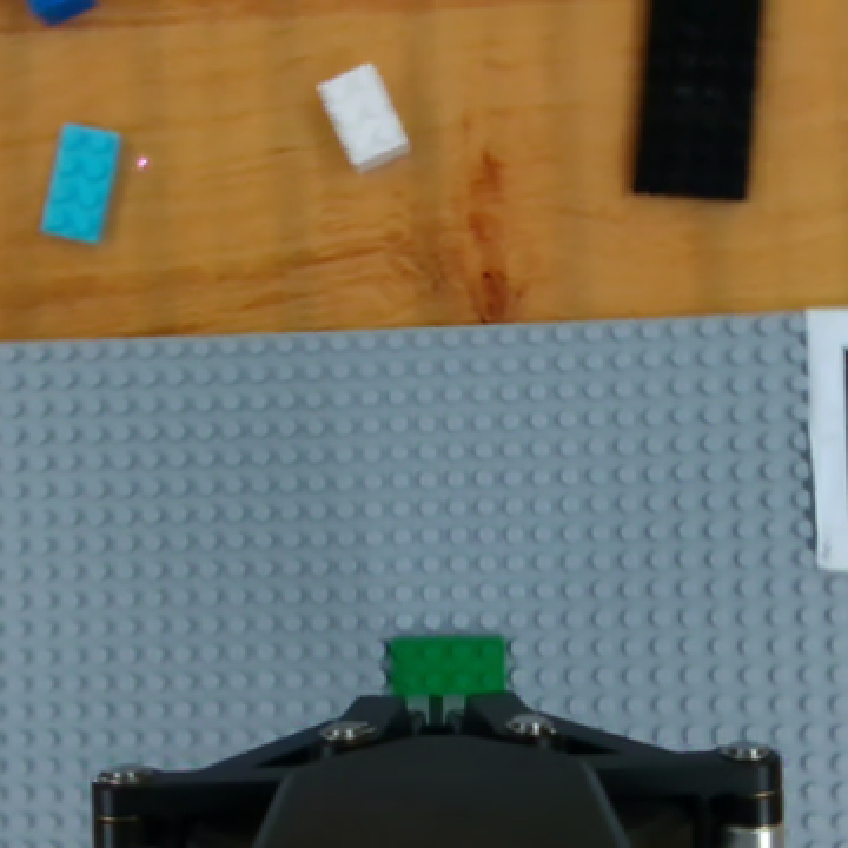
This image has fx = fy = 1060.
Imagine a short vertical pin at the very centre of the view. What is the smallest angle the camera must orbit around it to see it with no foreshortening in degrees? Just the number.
85
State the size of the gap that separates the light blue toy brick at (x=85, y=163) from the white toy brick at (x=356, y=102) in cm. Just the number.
5.9
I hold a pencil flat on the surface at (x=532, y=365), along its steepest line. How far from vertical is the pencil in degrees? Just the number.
90
